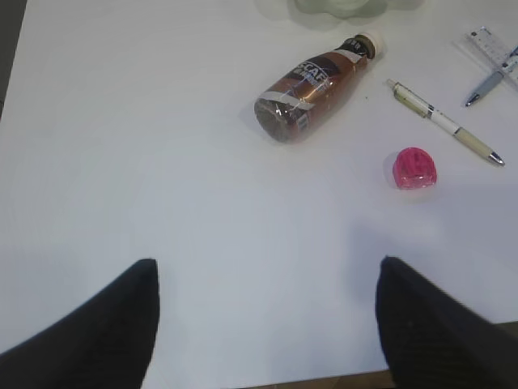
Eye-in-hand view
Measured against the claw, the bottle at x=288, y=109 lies right.
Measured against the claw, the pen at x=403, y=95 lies right.
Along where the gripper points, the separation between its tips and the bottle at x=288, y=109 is 29.1 cm.
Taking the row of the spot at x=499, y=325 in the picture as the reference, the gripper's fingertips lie above it.
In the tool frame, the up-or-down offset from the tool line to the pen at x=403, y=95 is 0.2 cm up.
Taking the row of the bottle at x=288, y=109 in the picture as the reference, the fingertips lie below it.
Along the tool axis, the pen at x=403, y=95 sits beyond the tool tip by 34.8 cm.
